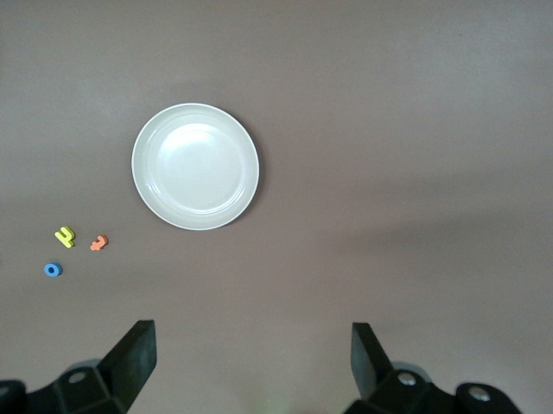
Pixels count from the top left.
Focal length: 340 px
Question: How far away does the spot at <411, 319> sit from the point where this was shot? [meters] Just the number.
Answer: 0.605

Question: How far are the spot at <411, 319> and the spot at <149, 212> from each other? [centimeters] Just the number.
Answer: 50.1

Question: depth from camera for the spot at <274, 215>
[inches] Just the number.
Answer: 22.1

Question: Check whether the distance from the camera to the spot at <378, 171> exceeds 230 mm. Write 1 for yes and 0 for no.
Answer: 1

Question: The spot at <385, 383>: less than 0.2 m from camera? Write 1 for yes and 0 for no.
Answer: 1

